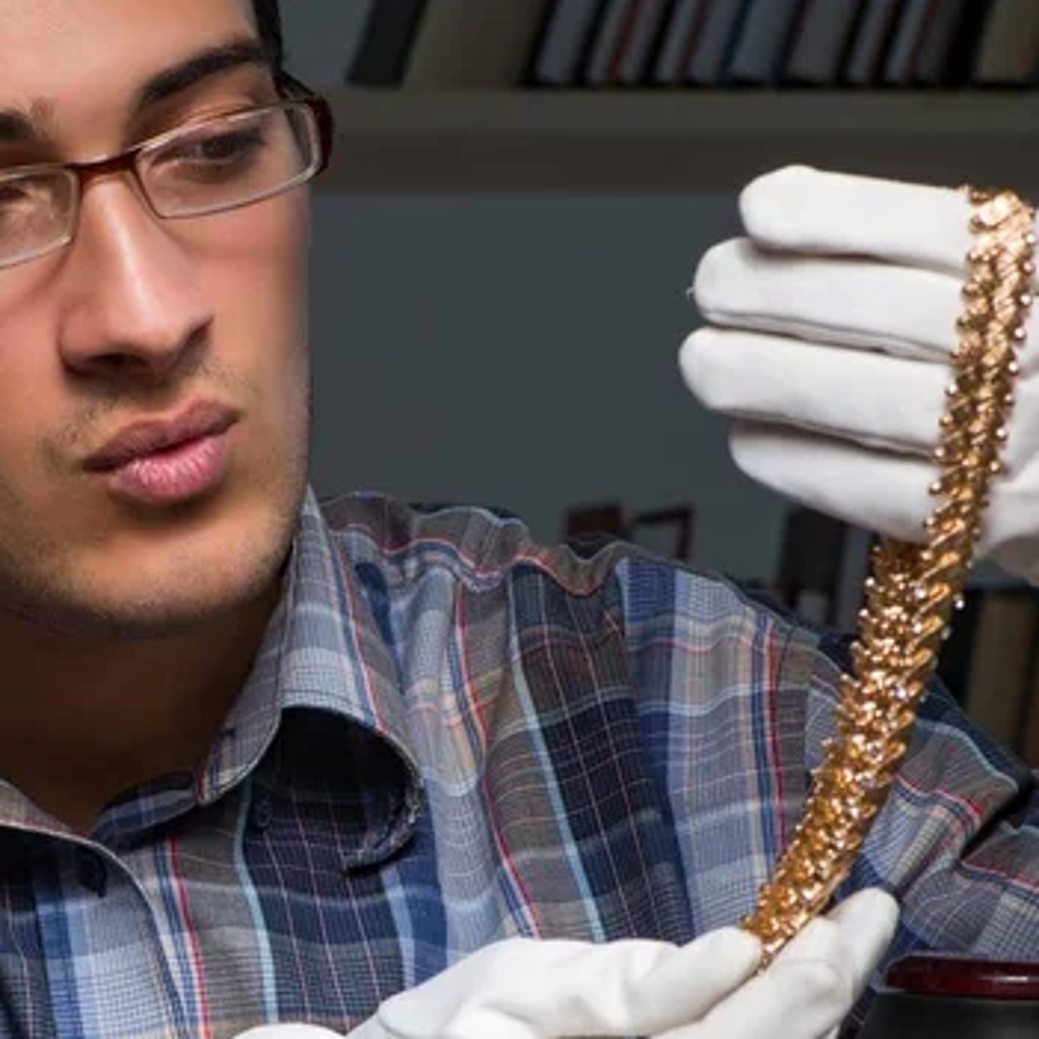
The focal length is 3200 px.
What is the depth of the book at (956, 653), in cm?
249.6
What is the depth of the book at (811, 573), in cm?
255.5
